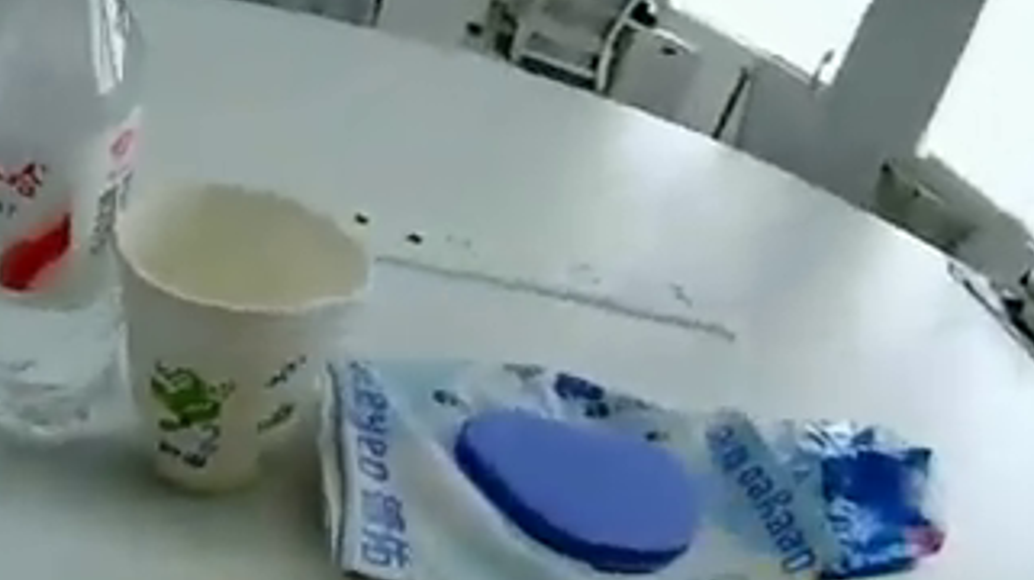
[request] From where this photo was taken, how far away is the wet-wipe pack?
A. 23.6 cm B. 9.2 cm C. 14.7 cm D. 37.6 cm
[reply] A.
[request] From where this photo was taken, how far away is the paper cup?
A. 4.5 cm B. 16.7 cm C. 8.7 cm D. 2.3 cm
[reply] B.
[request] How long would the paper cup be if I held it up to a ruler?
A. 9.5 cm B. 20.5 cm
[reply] A.
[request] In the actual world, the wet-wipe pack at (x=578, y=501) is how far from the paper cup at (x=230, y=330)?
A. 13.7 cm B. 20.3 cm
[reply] A.
